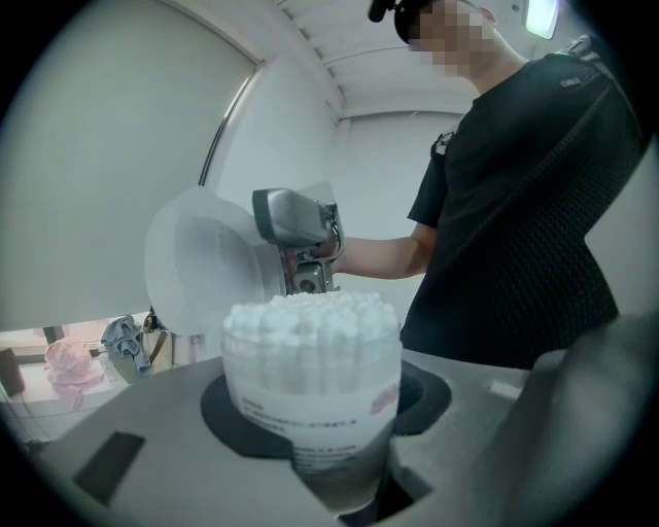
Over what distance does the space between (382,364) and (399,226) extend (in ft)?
4.803

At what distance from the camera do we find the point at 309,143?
1.186 meters

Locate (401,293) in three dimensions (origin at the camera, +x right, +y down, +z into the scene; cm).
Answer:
(62.0, 26.1, 121.0)

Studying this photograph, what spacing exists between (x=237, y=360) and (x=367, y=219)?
150.3 cm

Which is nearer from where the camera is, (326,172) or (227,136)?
(227,136)

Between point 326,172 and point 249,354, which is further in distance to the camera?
point 326,172

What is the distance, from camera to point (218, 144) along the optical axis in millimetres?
753

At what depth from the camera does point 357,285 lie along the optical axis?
141.6 centimetres

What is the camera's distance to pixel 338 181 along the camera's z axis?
151.4 centimetres

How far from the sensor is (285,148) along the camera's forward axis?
0.994 metres

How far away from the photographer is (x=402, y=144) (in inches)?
49.81

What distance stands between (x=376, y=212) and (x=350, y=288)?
766mm

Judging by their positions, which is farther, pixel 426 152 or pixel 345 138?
pixel 345 138

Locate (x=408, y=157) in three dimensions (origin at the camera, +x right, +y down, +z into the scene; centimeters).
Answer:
(80.2, -103.7, 125.3)

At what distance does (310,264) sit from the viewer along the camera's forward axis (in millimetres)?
172

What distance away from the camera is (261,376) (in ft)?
0.171

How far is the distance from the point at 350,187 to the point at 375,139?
2.111 feet
